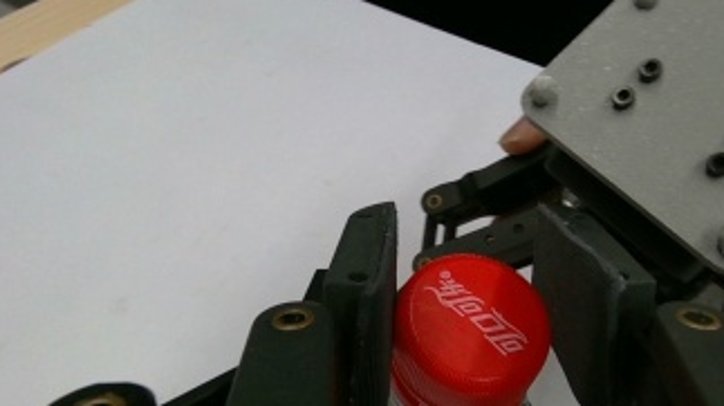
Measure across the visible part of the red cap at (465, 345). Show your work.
Real size ≈ 2.9 cm
Edge pixels: (396, 341), (548, 350)
Size in pixels = sqrt((548 - 396)^2 + (350 - 341)^2) = 152 px
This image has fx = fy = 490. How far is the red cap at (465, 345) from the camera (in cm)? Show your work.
Distance = focal length * real size / size in pixels = 490 * 2.9 / 152 = 9.3 cm
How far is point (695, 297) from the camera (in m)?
0.14
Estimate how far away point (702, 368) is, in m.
0.06
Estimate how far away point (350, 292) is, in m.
0.08
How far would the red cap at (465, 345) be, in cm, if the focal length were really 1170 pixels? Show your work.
Distance = focal length * real size / size in pixels = 1170 * 2.9 / 152 = 22.3 cm
